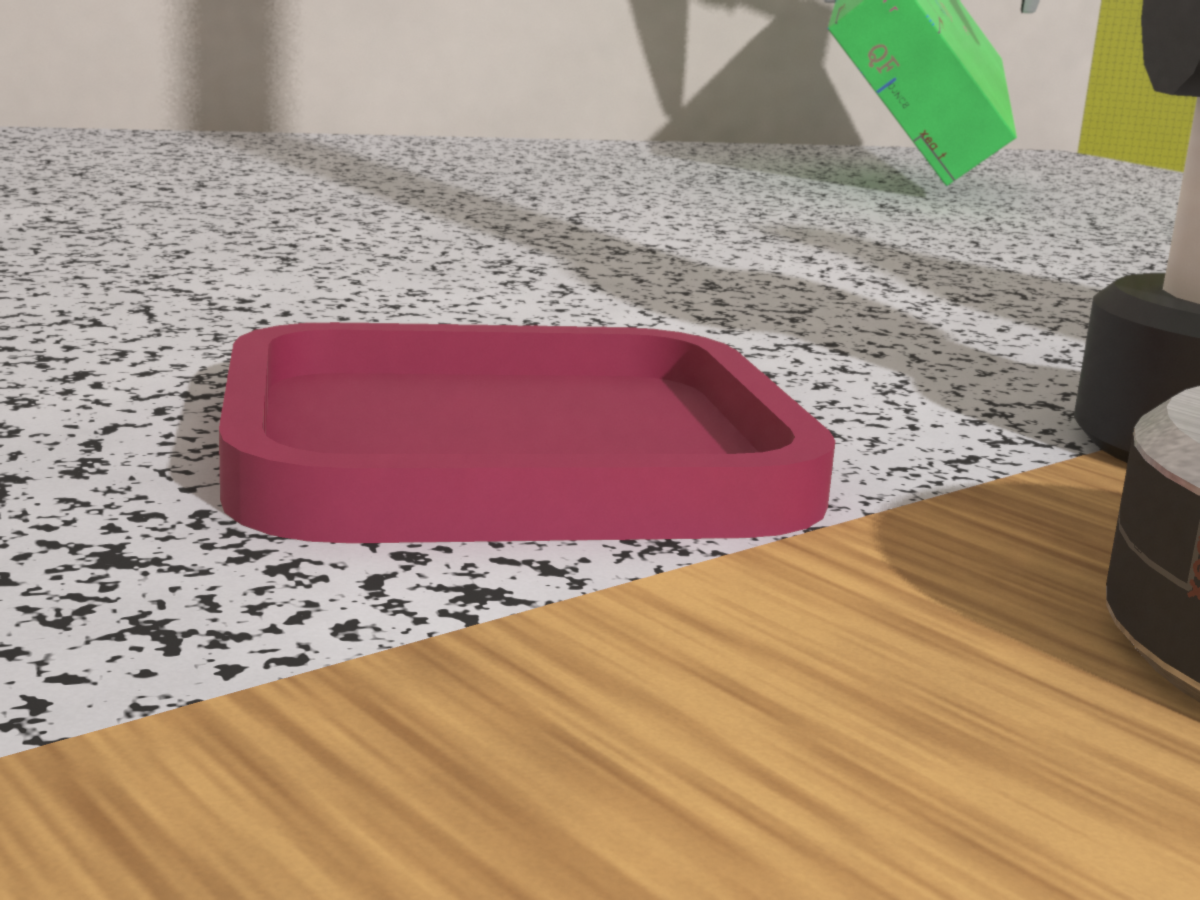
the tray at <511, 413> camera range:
0.314 m
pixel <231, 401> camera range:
0.273 m
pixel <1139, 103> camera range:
3.255 m
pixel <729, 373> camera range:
0.318 m
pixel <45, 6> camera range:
0.780 m
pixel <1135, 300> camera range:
0.311 m
